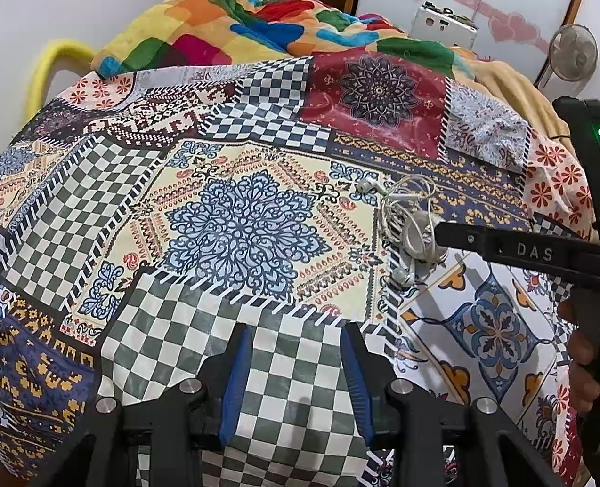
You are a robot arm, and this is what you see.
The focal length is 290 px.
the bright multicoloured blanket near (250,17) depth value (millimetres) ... 546
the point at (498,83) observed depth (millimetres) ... 461
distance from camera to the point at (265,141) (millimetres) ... 307
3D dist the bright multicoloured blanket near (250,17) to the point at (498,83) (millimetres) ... 603
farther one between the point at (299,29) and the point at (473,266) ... point at (299,29)
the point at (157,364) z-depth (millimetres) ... 158
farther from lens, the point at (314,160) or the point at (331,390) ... point at (314,160)
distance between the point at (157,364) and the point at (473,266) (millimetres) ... 275
